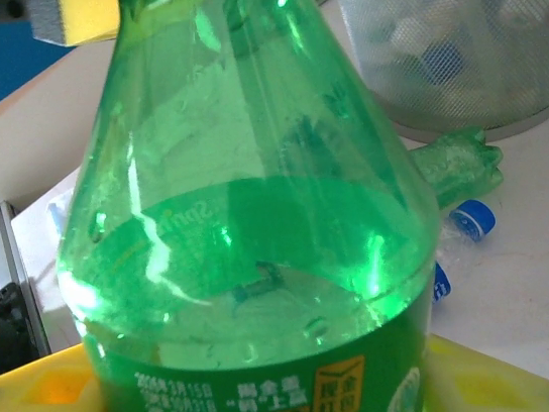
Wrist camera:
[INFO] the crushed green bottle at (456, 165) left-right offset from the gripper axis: Right 151 millimeters
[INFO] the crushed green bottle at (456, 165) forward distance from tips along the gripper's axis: 238 millimeters
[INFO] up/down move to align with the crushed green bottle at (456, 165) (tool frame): Down 40 millimeters
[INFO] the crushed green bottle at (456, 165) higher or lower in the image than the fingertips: Higher
